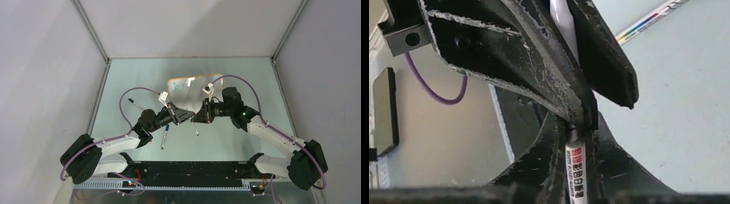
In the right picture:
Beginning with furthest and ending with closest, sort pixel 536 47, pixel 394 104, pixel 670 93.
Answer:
pixel 394 104 → pixel 670 93 → pixel 536 47

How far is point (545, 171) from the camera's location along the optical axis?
8.7 cm

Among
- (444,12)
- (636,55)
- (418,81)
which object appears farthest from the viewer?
(418,81)

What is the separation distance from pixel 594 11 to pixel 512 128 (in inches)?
15.03

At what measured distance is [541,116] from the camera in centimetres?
45.1

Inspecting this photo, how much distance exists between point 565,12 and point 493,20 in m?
0.030

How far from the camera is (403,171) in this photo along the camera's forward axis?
2.325 feet

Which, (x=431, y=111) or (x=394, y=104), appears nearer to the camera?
(x=431, y=111)

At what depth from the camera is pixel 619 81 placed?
116 millimetres

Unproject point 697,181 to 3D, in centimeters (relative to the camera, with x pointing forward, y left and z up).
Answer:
(30.9, -12.0, -6.4)

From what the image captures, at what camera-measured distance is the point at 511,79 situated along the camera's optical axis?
5.55 inches

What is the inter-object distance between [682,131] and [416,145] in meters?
0.497

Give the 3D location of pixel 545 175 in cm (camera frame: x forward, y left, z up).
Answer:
(8.4, 0.1, -1.6)

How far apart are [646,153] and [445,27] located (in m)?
0.243

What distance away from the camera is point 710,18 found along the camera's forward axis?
1.029ft

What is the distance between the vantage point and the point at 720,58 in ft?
0.997

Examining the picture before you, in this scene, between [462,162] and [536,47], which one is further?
[462,162]

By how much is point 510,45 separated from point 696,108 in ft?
0.747

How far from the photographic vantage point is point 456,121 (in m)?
0.597

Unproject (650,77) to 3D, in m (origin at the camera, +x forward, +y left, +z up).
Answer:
(0.352, -0.094, 0.023)

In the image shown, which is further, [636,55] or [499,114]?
[499,114]

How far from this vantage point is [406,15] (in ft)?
0.532
